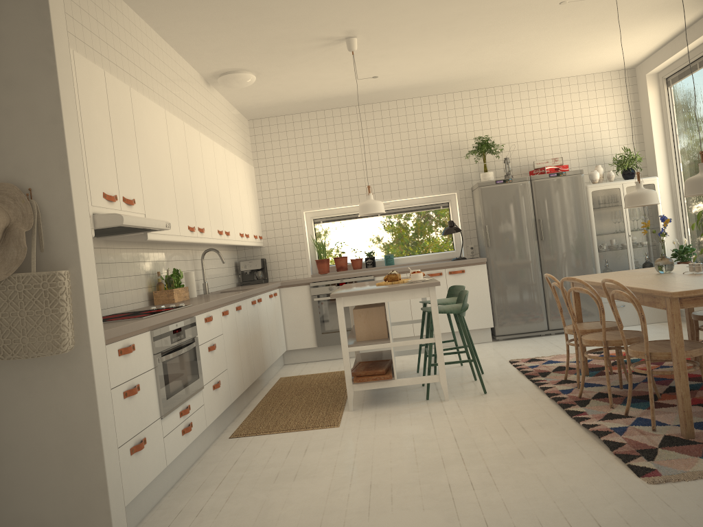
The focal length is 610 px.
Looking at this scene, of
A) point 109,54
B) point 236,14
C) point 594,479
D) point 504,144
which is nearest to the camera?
point 594,479

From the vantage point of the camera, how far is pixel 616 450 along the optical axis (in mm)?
2967

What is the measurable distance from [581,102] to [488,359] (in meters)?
3.38

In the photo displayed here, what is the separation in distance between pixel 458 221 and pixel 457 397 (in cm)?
327

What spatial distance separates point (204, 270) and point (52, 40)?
3.46 metres

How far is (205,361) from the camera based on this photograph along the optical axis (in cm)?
390

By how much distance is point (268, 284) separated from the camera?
6.45 m

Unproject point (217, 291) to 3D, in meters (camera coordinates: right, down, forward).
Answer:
(-1.36, 0.33, 6.18)

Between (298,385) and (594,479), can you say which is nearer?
(594,479)

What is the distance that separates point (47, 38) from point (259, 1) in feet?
6.67

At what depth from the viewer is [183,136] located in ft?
15.5

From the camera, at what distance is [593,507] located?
8.00 feet

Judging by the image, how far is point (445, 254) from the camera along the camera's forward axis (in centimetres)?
735

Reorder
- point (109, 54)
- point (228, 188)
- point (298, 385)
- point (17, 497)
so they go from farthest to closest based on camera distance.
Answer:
point (228, 188) → point (298, 385) → point (109, 54) → point (17, 497)

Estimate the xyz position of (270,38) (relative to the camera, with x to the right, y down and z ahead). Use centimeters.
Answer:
(-63, -174, 479)

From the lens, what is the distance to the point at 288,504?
284cm

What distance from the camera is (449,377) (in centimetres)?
518

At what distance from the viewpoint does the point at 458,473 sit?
2977 mm

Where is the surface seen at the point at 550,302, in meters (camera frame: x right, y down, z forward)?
(2.16, 0.48, 6.63)

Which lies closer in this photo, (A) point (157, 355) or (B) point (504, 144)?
(A) point (157, 355)

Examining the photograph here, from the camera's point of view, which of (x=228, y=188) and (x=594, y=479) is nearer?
(x=594, y=479)

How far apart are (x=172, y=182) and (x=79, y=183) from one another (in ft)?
6.38

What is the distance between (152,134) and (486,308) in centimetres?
403
